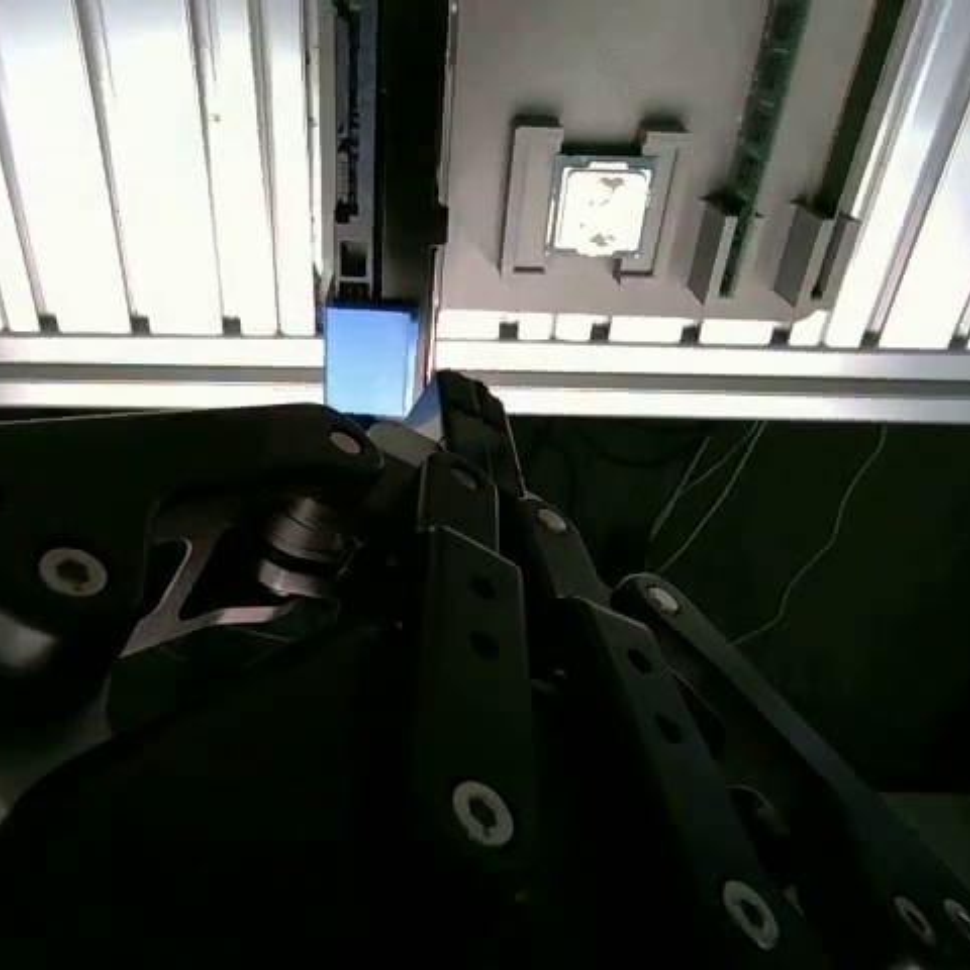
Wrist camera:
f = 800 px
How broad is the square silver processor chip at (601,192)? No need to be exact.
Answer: around 4cm
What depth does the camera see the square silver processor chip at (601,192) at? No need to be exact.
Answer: around 29cm
